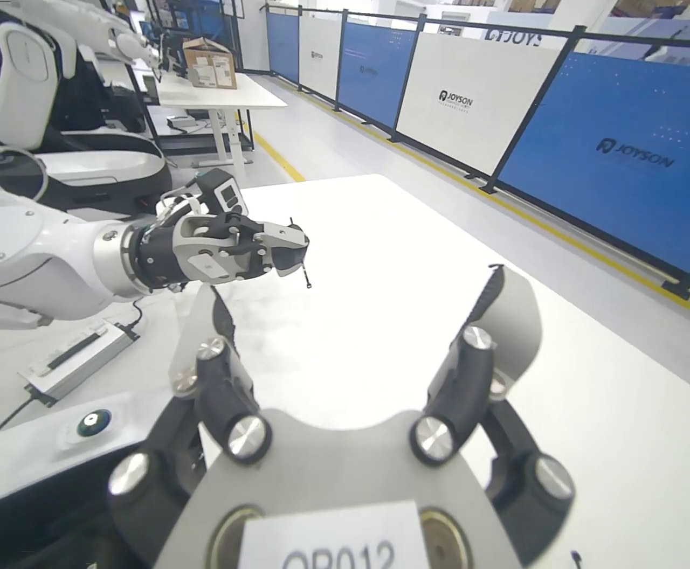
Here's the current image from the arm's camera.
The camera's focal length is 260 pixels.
What's the range from the camera to the white table at pixel <409, 237>? Measure in cm.
The camera is 51.7 cm from the white table at pixel <409, 237>.

distance from camera to the spot at pixel <611, 79>? Measure in cm.
152.9 cm, roughly.

From this vantage point, how far off is the spot at pixel <590, 414>? Measure in cm.
Maybe 29.8 cm.

Out of the spot at pixel <623, 231> and the spot at pixel <372, 242>, which one is the farther away?
The spot at pixel <623, 231> is more distant.

Estimate the distance from the camera to the spot at pixel <299, 26>. Measure in cm.
The camera is 366.5 cm from the spot at pixel <299, 26>.

Please verify whether the lens is less than 13 cm from the spot at pixel <371, 334>. True or false?
false

What's the camera's distance to the spot at pixel <263, 134>? Measure in cm.
Depth: 264.2 cm.

